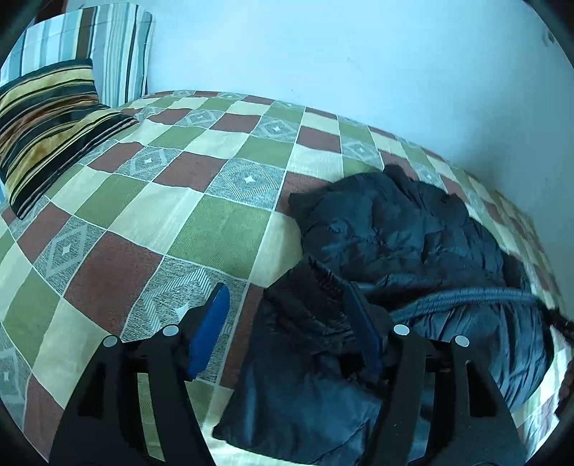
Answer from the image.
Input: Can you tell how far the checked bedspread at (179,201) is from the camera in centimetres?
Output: 27.1 centimeters
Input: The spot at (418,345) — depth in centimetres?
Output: 6.1 centimeters
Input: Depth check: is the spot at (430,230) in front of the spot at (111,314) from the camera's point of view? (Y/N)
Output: N
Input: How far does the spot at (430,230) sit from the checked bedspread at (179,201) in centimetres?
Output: 34.3 centimeters
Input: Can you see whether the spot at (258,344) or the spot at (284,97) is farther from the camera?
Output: the spot at (284,97)
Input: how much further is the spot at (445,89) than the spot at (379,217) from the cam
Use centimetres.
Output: 21.1 centimeters
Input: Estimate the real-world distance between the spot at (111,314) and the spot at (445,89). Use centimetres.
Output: 93.6 centimeters
